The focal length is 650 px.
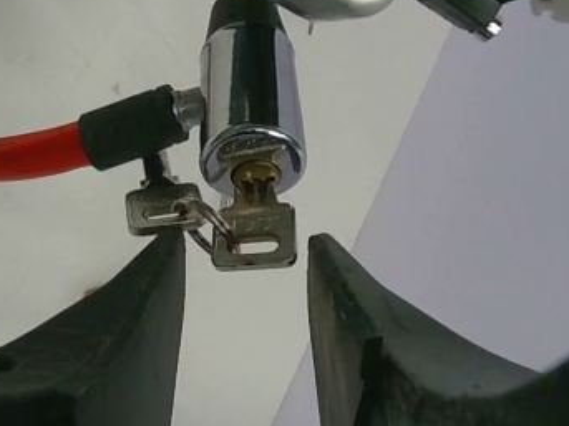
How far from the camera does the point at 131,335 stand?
0.09 m

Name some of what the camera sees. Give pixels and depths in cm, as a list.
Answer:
- key [256,234]: 14.0 cm

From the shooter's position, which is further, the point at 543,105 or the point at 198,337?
the point at 543,105

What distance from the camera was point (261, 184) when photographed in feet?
0.48

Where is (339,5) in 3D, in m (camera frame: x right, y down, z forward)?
(0.008, -0.030, 0.091)

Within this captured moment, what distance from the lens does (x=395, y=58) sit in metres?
0.71

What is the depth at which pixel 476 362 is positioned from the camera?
0.08 metres

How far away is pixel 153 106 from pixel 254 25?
3.4cm

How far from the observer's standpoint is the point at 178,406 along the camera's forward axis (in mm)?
528

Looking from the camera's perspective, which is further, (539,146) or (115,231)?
(539,146)

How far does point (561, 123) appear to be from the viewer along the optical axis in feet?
2.38

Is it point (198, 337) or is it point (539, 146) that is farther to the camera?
point (539, 146)

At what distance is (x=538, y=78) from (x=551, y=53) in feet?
0.12

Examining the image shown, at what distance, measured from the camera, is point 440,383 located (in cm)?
6.8

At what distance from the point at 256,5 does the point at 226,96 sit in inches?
1.44

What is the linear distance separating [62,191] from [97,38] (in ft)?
0.28

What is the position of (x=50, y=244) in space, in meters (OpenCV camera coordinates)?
(-0.132, 0.018, 0.361)

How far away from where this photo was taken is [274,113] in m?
0.15
